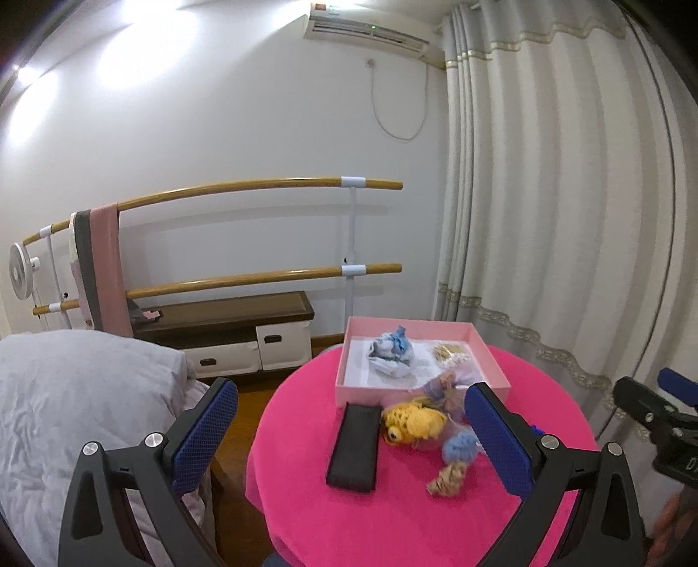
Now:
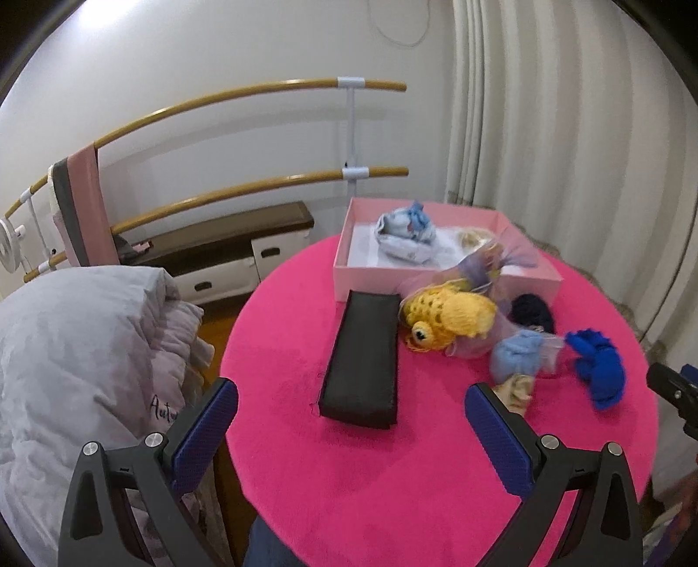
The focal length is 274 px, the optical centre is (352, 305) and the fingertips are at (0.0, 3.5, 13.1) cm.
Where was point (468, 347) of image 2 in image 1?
[425, 443]
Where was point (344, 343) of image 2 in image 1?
[343, 437]
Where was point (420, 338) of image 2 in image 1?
[393, 437]
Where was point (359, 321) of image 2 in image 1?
[353, 424]
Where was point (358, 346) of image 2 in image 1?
[350, 437]
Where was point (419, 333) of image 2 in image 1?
[392, 434]
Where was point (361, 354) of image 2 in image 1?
[352, 443]
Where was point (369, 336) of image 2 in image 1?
[358, 430]
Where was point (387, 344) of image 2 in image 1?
[370, 436]
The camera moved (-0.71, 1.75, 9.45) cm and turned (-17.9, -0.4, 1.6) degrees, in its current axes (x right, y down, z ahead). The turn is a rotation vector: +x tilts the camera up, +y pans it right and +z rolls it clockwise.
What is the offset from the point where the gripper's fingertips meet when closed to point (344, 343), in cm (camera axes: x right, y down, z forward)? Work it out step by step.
Match in image 1: (343, 437)
Lens distortion: small
Without the rotation = (343, 437) rotated by (17.9, 0.4, -1.6) degrees = (348, 343)
Disparity in x = 348 − 344 = 4 px, too small to triangulate
Depth ≈ 28.4 cm
Right of the camera = (x − centre x) × depth / focal length = (344 − 352) × 28.4 / 274 = -0.8 cm
Down from the camera = (y − centre y) × depth / focal length = (343 − 305) × 28.4 / 274 = 3.9 cm
Offset = (right, down, depth) − fingertips = (-0.8, 3.9, 28.4) − (0.0, 3.5, 13.1) = (-0.8, 0.4, 15.3) cm
Between the fingers? no
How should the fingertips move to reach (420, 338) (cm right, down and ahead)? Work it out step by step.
Match in image 1: (393, 437)
Lens distortion: too large to triangulate
Depth ≈ 29.2 cm
Right of the camera ≈ 7.5 cm
Down from the camera ≈ 3.6 cm
Offset = (right, down, depth) − fingertips = (7.5, 3.6, 29.2) − (0.0, 3.5, 13.1) = (7.5, 0.1, 16.1) cm
Between the fingers? no
